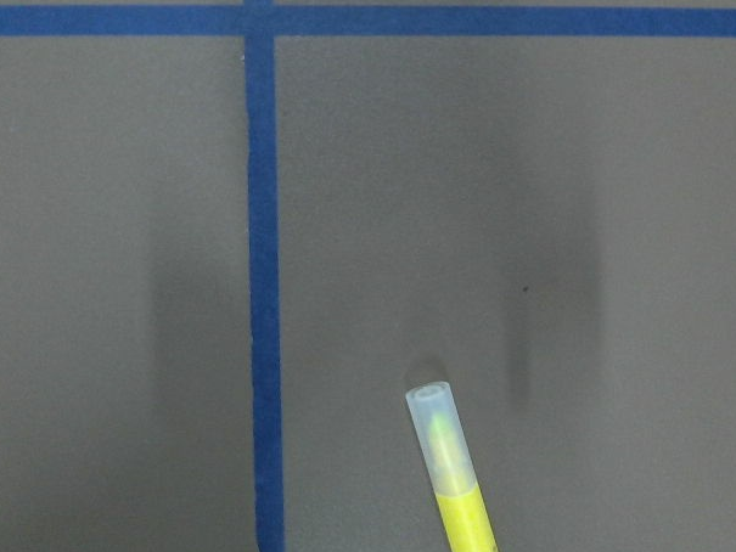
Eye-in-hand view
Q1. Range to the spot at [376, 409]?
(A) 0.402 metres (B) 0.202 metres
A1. (B) 0.202 metres

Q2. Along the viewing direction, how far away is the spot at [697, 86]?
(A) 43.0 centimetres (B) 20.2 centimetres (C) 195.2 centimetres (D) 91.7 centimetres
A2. (B) 20.2 centimetres

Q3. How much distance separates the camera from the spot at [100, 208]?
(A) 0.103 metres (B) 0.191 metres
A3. (B) 0.191 metres

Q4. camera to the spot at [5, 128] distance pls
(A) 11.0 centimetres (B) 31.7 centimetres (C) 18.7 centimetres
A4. (C) 18.7 centimetres

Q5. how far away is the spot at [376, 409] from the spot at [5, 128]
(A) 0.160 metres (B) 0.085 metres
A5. (A) 0.160 metres

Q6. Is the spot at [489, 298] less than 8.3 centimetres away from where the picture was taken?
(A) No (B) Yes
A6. (A) No

